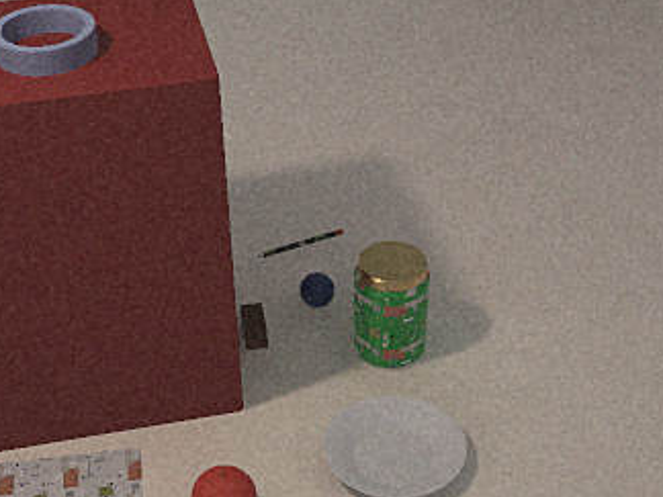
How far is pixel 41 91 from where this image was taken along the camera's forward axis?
1.05 meters

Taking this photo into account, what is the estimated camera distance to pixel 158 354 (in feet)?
4.05

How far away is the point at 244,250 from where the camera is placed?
1.55 meters

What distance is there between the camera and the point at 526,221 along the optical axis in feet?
5.23

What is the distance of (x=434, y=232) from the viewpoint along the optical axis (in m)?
1.58

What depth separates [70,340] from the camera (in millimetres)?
1198

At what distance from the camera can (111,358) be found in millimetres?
1224

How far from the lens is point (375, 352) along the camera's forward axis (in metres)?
1.35
